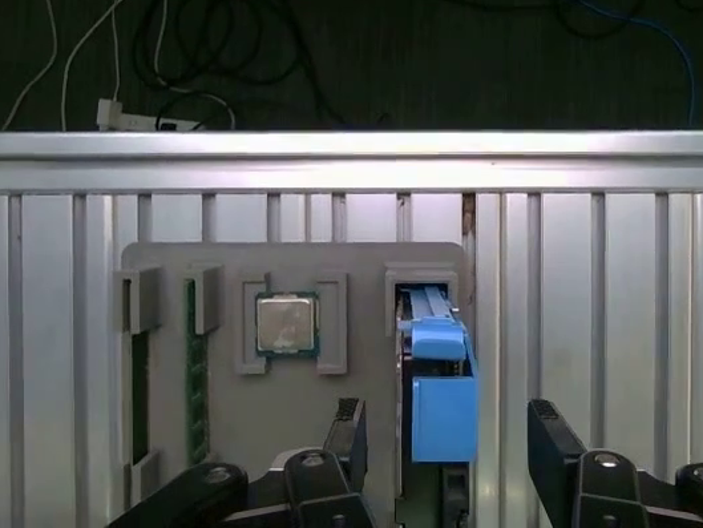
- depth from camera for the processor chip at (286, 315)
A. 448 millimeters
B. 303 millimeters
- B. 303 millimeters
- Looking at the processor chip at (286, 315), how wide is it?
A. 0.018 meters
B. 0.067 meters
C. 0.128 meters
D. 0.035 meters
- D. 0.035 meters
